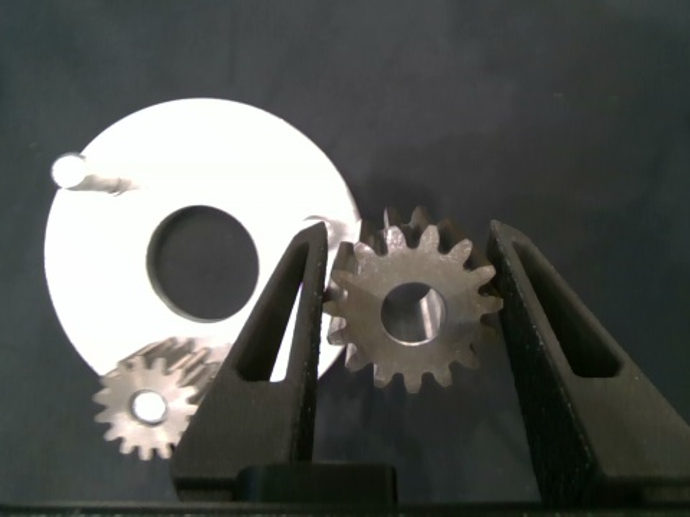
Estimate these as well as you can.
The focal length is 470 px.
In this image, the depth of the disc at column 242, row 158 is roughly 197mm.
Of the surface at column 306, row 369 and the surface at column 555, row 140, the more remote from the camera is the surface at column 555, row 140.
Going straight from the disc at column 242, row 158 to the surface at column 555, row 140 covers 132mm.
Of the surface at column 623, row 493 and the surface at column 25, row 145, the camera is closer to the surface at column 623, row 493.
